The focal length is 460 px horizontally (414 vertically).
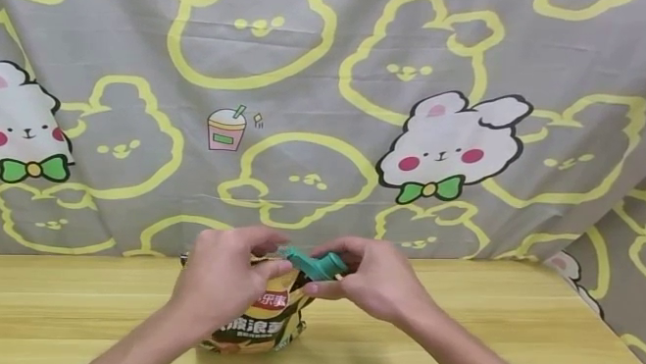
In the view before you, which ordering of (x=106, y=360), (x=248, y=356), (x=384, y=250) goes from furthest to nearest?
(x=248, y=356) > (x=384, y=250) > (x=106, y=360)

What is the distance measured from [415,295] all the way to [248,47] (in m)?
0.368

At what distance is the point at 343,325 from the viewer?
64.3cm

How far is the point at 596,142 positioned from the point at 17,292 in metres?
0.832

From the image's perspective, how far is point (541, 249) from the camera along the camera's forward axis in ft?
2.599

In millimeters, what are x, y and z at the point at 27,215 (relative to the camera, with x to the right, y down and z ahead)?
(-454, 56, 631)

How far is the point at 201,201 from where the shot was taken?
26.98 inches

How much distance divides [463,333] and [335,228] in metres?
0.374

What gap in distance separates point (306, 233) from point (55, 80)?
43.9cm

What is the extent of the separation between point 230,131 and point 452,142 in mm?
317

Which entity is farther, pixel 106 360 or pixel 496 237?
pixel 496 237

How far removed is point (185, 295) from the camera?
34.9cm

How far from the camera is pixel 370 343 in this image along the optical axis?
2.032ft

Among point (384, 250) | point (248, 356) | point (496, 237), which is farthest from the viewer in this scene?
point (496, 237)

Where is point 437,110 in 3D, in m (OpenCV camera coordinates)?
(0.149, -0.107, 0.667)

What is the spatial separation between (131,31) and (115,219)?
308 millimetres

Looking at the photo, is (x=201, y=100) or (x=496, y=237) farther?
(x=496, y=237)

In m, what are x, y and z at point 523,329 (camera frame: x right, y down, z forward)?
(0.259, 0.218, 0.655)

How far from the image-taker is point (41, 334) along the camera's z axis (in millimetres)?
542

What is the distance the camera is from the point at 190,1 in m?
0.528

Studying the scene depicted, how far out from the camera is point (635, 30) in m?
0.598

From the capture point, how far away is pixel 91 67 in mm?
529
